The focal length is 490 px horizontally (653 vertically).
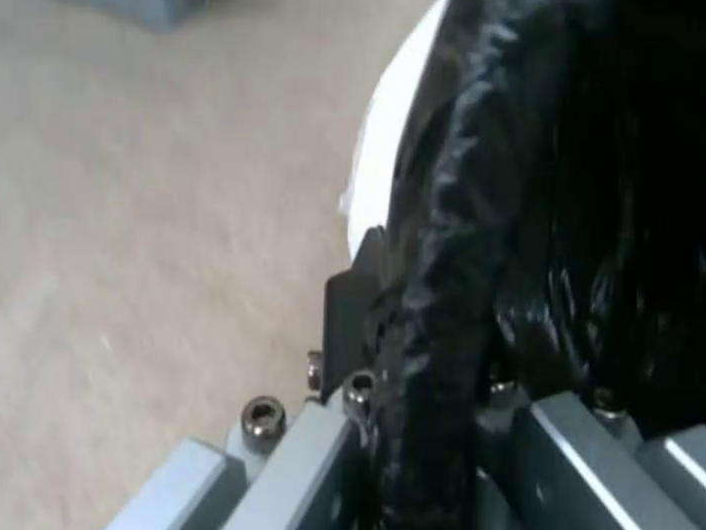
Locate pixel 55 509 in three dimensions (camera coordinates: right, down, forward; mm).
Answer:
(-265, 164, 420)

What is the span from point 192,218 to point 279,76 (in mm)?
210

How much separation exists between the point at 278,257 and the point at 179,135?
0.683 ft

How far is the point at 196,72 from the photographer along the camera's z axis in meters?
0.69

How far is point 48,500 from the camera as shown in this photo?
42.5 centimetres

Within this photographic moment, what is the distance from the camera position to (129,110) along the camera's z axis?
0.66 m

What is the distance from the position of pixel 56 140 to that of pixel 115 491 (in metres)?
0.40

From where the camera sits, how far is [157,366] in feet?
1.62

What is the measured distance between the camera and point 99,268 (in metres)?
0.55

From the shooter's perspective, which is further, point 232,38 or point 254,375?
point 232,38

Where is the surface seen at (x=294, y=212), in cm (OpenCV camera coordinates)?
(-6.9, -4.6, 57.8)

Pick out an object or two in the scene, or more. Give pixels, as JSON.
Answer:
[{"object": "trash bin", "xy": [493, 206]}]

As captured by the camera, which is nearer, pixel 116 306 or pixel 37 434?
pixel 37 434

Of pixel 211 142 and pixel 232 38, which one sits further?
pixel 232 38

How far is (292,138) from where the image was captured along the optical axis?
0.63 meters

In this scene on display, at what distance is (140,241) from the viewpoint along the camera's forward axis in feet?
1.85

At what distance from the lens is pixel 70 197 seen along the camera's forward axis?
23.44 inches

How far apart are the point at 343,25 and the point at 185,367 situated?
44.9 centimetres
